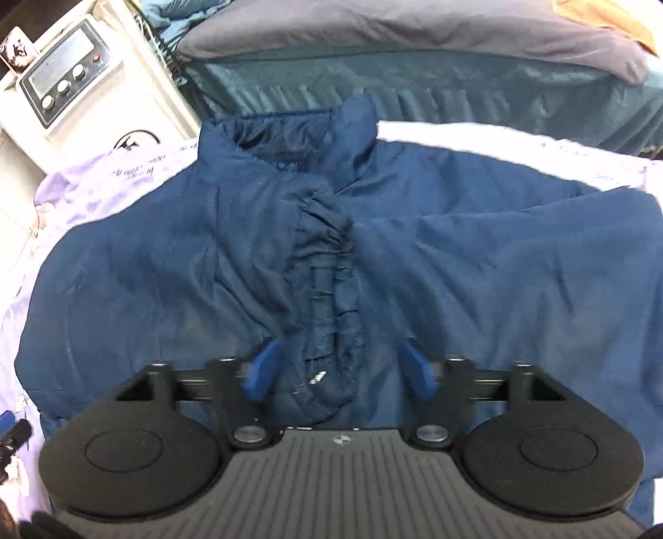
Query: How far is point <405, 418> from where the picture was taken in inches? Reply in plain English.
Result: 5.3 inches from the camera.
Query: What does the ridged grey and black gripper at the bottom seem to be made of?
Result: Mostly plastic, with metal screws
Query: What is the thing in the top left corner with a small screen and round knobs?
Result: It's a control panel with a display and a row of knobs, mounted on a pale machine.
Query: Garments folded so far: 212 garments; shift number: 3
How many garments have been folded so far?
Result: 212 garments
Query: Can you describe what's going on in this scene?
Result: A dark blue garment with its sleeves folded across it lies on a pale, printed cloth, with a black and grey gripper in front of it. Behind it are more piled fabrics in grey, teal and orange, and a pale machine with a control panel stands at the upper left.
